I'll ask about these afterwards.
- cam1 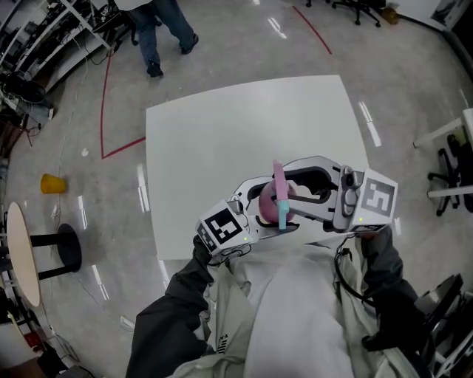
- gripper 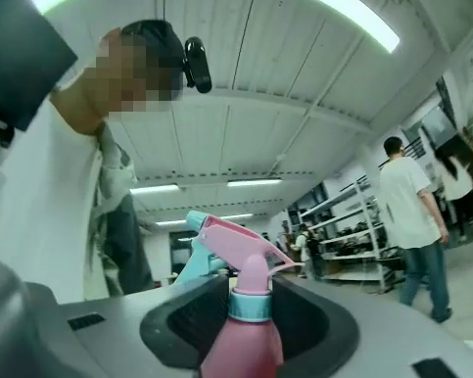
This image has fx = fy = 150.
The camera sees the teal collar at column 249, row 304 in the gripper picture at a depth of 0.08 meters.
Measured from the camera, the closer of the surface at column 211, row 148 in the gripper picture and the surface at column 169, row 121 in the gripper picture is the surface at column 169, row 121 in the gripper picture.
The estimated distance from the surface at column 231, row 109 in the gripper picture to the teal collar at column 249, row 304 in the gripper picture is 1.97 meters.
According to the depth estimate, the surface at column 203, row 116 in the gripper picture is 1.80 meters from the camera.
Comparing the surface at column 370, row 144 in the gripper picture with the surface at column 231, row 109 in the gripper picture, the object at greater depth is the surface at column 370, row 144 in the gripper picture.
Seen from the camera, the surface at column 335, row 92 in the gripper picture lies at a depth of 1.46 meters.
